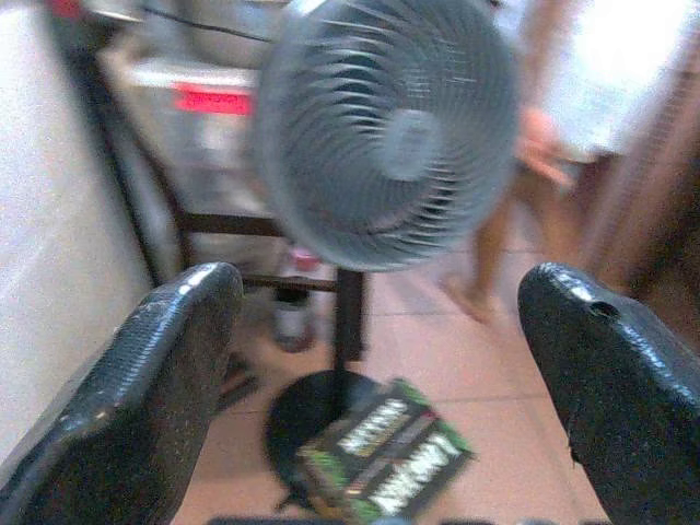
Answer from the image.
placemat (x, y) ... placemat not visible
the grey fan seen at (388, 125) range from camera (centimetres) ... 35.2
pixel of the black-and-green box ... (383, 465)
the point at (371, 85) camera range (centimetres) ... 33.7
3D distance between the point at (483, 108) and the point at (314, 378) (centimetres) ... 68.5
